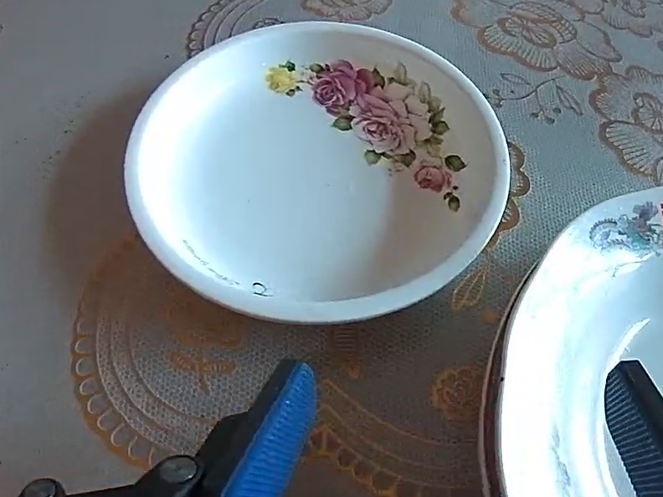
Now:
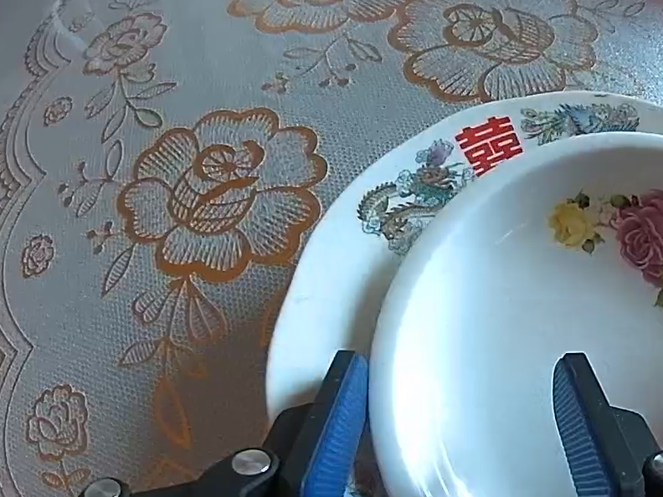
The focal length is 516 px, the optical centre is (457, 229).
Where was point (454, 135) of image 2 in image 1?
[660, 203]
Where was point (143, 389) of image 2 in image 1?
hidden
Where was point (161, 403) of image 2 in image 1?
[337, 329]
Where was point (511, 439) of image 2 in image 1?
hidden
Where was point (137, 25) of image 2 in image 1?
out of view
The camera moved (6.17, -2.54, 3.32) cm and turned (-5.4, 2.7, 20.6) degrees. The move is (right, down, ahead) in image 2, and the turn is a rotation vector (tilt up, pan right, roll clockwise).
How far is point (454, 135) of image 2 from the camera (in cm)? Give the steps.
Same point in image 1: (660, 203)
Lens distortion: too large to triangulate
Estimated depth: about 16.5 cm
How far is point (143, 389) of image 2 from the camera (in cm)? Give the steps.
Same point in image 1: hidden, so can't triangulate
Estimated depth: about 14.8 cm
